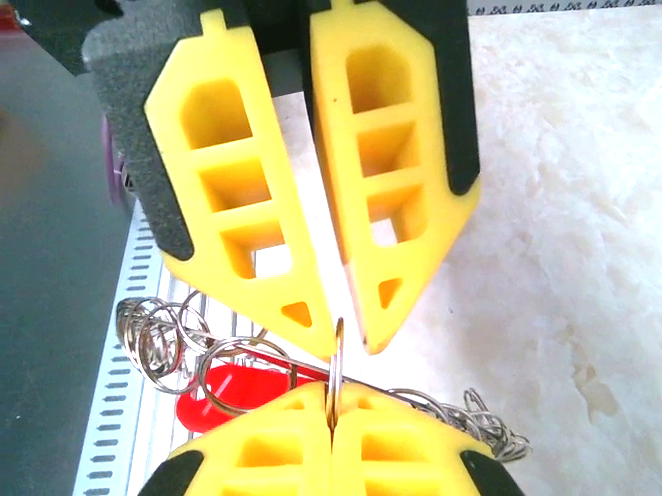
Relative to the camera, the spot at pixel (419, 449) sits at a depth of 6.9 centimeters.
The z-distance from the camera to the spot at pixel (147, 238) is 40.4 centimeters.
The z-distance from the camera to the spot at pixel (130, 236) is 40.5 centimeters.
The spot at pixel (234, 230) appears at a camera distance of 7.2 centimeters.
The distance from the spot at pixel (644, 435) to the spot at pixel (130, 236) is 47.7 centimeters.
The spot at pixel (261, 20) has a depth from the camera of 9.1 centimeters.
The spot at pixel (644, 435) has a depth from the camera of 30.9 centimeters.
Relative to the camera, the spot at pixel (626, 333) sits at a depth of 34.7 centimeters.
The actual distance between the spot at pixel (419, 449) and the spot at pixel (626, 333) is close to 36.9 centimeters.
